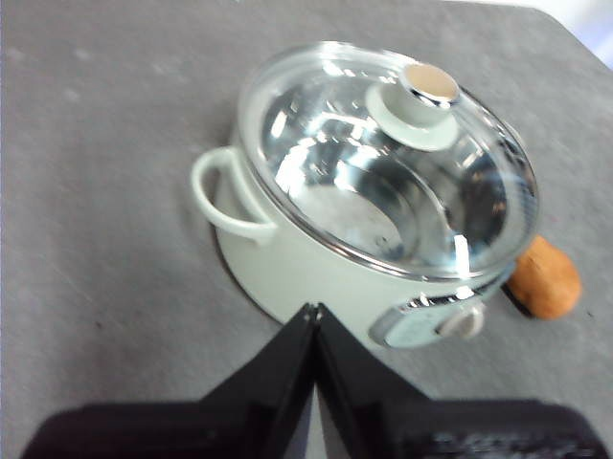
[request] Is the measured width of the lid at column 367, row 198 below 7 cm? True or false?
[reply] false
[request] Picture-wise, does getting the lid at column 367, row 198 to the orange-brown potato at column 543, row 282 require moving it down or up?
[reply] down
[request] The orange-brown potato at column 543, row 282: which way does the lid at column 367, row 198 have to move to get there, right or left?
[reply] right
